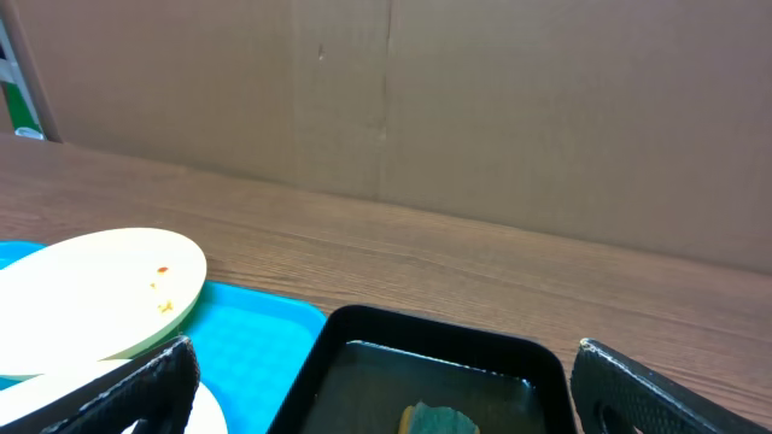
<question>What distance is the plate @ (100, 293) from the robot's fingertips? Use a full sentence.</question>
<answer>Measured from the fingertips, the plate @ (100, 293) is 15.5 in away.</answer>
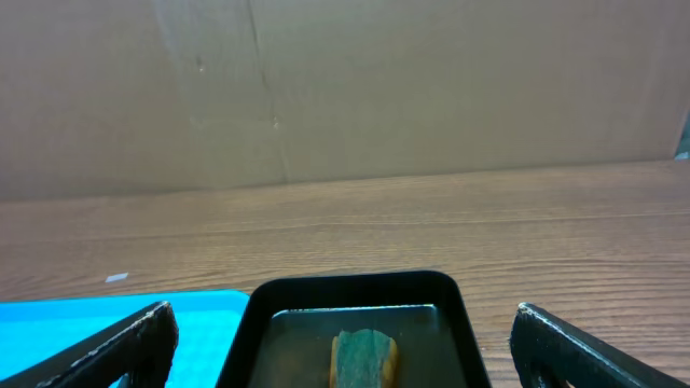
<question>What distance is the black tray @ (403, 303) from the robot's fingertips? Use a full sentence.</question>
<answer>Measured from the fingertips, the black tray @ (403, 303) is 10.3 in away.</answer>
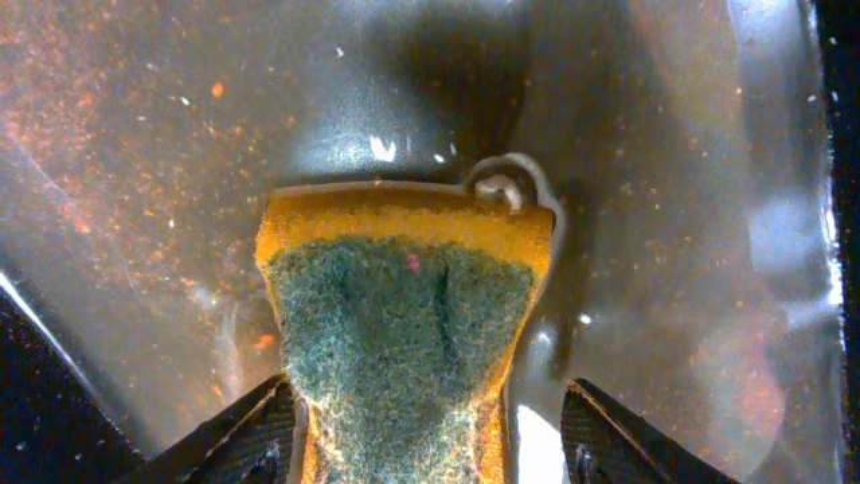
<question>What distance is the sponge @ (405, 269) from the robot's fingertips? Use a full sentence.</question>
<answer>Measured from the fingertips, the sponge @ (405, 269) is 1.3 in away.</answer>
